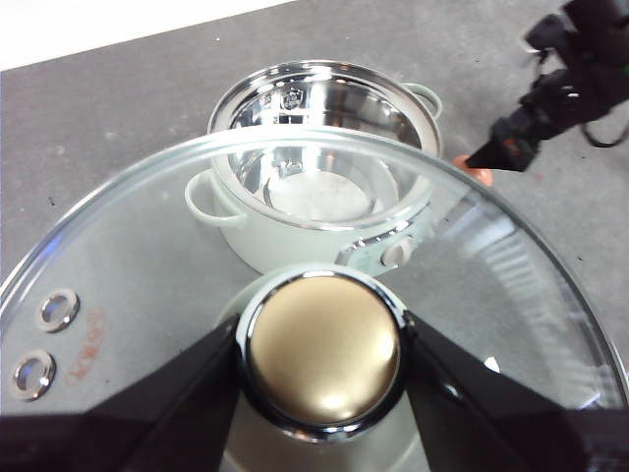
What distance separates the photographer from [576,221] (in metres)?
0.585

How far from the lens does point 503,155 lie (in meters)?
0.486

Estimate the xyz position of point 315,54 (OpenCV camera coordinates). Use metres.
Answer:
(-0.009, -0.301, 0.739)

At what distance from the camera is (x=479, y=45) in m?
0.783

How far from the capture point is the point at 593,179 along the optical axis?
62.8cm

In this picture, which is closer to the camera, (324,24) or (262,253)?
(262,253)

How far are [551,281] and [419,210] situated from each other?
0.244 metres

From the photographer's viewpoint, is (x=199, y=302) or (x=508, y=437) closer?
(x=508, y=437)

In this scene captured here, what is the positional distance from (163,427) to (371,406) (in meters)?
0.045

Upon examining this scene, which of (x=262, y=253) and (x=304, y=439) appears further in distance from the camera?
(x=262, y=253)

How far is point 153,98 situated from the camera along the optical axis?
66.0cm

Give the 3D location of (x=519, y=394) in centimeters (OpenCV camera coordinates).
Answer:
(3.7, 3.0, 8.4)

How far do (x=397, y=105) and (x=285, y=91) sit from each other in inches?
5.04

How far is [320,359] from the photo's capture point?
104 mm

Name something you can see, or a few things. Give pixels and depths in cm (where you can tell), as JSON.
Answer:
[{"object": "lid", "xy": [119, 256], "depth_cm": 50.3}, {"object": "pot", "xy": [324, 147]}]

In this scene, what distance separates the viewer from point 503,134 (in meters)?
0.472

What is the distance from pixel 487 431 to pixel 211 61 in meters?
0.737

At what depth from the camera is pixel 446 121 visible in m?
0.674
